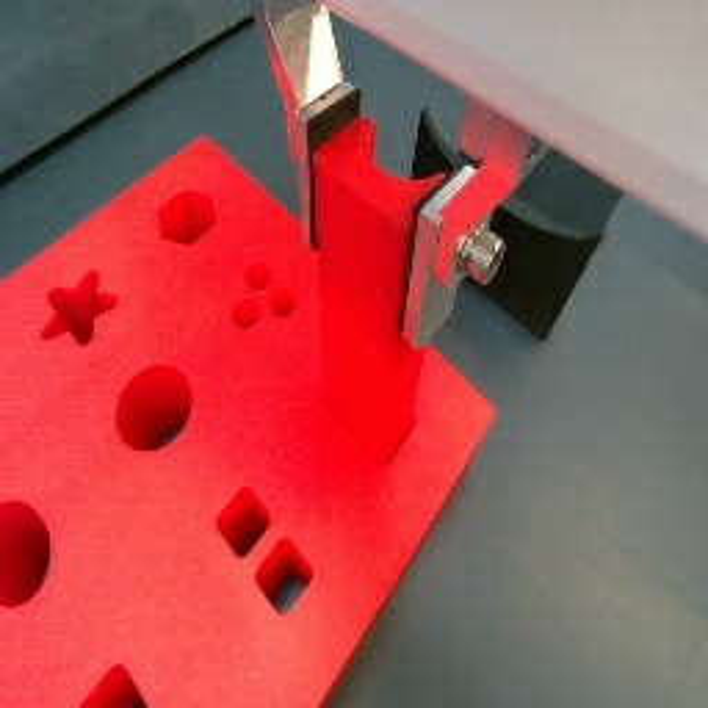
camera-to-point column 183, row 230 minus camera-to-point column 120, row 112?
Depth difference is -103 mm.
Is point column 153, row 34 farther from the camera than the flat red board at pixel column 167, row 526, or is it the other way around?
Point column 153, row 34 is farther.
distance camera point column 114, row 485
It's 182 mm away.
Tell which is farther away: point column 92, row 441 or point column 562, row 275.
I'd go with point column 562, row 275.
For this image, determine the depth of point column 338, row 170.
It's 121 mm away.
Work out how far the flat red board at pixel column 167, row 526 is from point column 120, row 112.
They're about 315 mm apart.
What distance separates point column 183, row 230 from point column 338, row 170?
Best guess: 181 mm.
